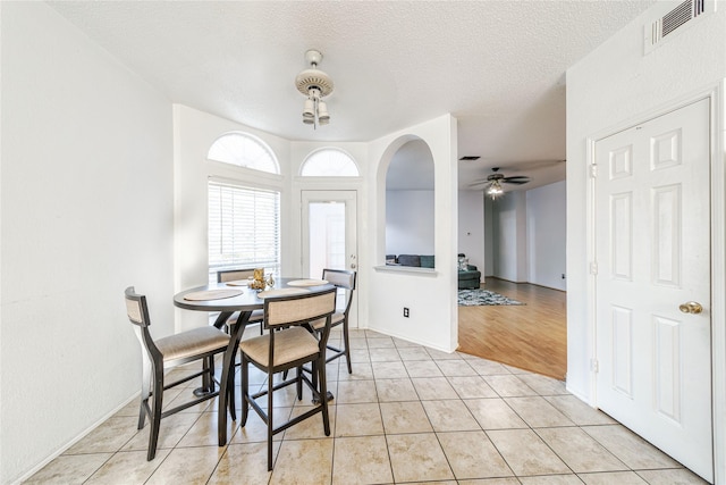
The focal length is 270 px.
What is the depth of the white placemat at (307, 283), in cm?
247.5
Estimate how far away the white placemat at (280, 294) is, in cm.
201.7
